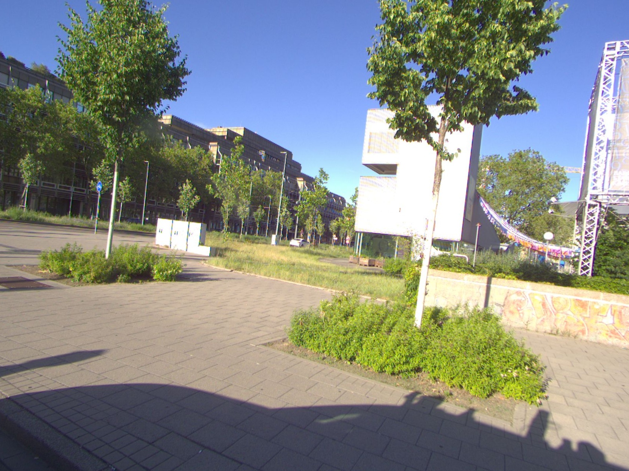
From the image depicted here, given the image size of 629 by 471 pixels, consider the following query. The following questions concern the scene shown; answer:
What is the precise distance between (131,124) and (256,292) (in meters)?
4.73

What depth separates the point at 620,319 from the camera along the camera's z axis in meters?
7.10

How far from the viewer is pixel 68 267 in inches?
302

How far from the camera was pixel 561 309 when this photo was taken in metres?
7.56

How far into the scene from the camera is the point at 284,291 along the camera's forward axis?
912cm

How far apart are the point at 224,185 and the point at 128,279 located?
63.8ft

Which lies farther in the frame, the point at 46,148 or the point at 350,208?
the point at 46,148

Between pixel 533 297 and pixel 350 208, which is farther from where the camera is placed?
pixel 350 208

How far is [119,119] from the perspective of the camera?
8651mm

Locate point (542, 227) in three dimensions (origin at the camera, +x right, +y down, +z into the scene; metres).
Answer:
(38.15, -1.29, 64.58)

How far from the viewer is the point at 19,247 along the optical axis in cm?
1254

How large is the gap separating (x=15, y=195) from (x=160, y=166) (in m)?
22.6

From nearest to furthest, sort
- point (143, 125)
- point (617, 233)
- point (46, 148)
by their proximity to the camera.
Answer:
1. point (143, 125)
2. point (617, 233)
3. point (46, 148)

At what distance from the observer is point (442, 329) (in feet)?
19.2

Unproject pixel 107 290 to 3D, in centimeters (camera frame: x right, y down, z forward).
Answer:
(-377, 97, 710)

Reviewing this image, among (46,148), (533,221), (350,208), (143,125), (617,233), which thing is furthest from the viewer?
(533,221)

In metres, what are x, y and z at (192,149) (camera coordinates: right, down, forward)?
(-24.85, -16.85, 80.10)

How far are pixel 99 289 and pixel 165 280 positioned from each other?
5.46ft

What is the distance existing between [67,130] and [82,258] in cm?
5687

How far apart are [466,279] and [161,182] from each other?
6803 cm

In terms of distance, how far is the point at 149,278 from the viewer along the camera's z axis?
8.88m

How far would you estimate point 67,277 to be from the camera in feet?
25.4
